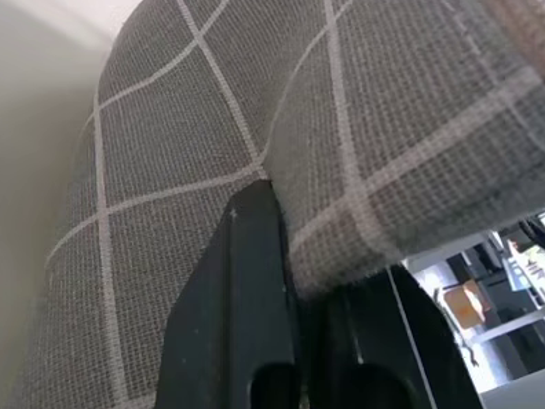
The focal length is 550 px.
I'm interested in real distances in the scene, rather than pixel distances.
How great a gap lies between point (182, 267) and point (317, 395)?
0.04 meters

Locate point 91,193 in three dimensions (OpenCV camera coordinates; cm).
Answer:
(-4.1, -0.3, 12.0)

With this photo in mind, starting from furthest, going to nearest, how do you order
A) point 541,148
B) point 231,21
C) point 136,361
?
point 231,21 > point 136,361 > point 541,148

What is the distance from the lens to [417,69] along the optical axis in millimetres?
69

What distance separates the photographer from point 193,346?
0.06 meters

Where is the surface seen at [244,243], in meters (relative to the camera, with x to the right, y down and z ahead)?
(-0.004, 0.005, 0.067)

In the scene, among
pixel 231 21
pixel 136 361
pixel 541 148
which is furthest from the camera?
pixel 231 21

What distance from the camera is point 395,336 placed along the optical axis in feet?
0.20

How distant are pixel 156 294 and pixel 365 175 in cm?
4.6

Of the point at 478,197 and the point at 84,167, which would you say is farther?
the point at 84,167

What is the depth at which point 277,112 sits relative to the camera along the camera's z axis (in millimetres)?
97

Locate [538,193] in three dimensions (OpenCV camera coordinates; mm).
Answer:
(30, -1, 62)

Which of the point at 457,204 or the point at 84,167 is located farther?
the point at 84,167

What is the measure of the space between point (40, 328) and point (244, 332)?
0.207ft

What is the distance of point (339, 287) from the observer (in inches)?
2.61

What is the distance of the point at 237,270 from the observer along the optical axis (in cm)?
6.5

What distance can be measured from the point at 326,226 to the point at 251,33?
6.6cm

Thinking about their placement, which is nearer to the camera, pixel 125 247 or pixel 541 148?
pixel 541 148

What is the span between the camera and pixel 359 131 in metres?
0.07

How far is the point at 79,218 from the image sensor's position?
117 millimetres

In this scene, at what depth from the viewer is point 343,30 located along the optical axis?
8.3 centimetres

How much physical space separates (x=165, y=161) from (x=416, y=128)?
65 mm
